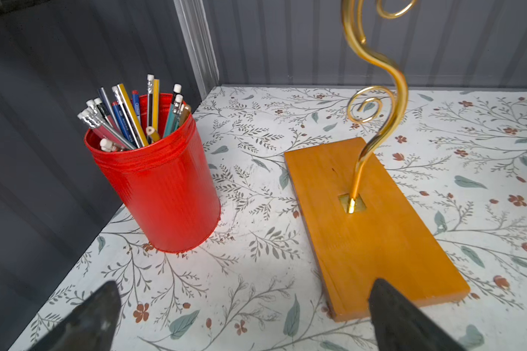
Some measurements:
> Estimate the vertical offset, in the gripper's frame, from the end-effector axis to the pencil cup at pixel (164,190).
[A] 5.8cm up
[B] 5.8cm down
B
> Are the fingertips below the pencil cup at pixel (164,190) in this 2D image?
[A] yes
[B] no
A
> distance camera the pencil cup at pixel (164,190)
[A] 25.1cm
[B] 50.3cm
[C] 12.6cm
A
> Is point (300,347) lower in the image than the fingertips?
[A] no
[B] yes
B
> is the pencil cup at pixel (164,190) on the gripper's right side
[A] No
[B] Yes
A
